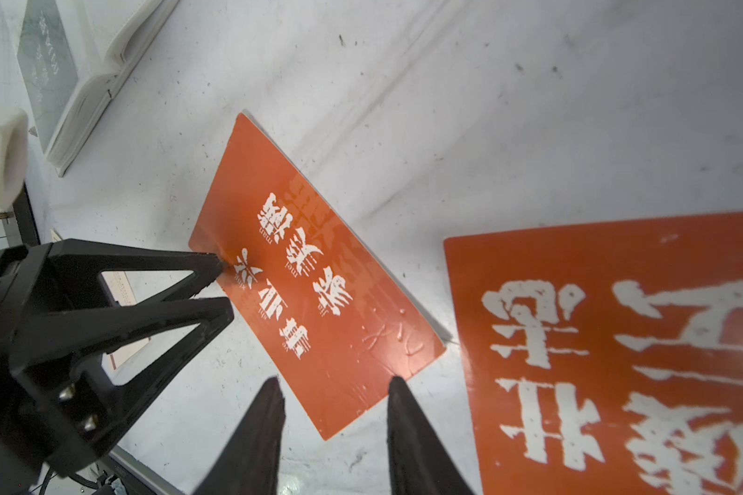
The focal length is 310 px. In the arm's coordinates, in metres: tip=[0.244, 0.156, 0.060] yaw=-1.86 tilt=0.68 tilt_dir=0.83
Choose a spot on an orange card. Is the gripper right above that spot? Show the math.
Orange card: at (339, 326)
Going straight down, the gripper lands at: (400, 326)
Error right in the image ≈ -0.031 m
Error up in the image ≈ -0.010 m
Image right, in the arm's axes = (cos(yaw), sin(yaw)) = (cos(-1.86), sin(-1.86)) = (-0.285, -0.958)
Image up, in the arm's axes = (-sin(yaw), cos(yaw)) = (0.958, -0.285)
Move = error right × image right + error up × image up = -0.031 × (-0.285, -0.958) + (-0.010) × (0.958, -0.285) = (-0.001, 0.033) m
Goal = tip + move = (0.244, 0.156) + (-0.001, 0.033) = (0.243, 0.189) m
Length of the move = √((-0.001)² + 0.033²) = 0.033 m
Lined up (within 0.02 m)? 0.033 ≥ 0.02, so no
